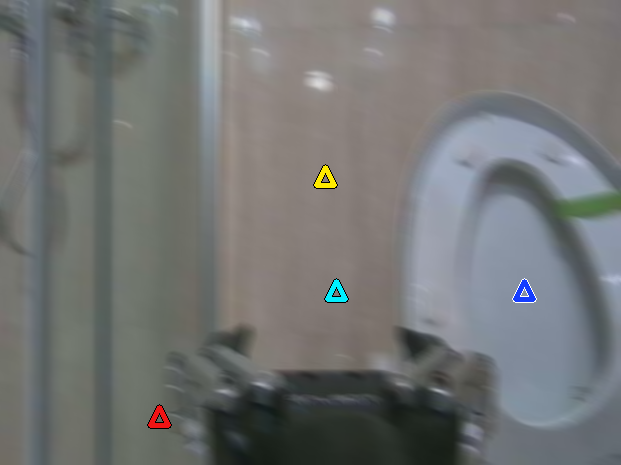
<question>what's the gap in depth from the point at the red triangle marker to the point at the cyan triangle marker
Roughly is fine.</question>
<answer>0.18 meters</answer>
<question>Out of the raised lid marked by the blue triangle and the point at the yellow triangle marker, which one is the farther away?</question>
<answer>the point at the yellow triangle marker</answer>
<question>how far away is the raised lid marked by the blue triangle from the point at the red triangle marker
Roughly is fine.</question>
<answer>0.66 meters</answer>
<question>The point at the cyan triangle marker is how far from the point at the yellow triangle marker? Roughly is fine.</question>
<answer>0.21 meters</answer>
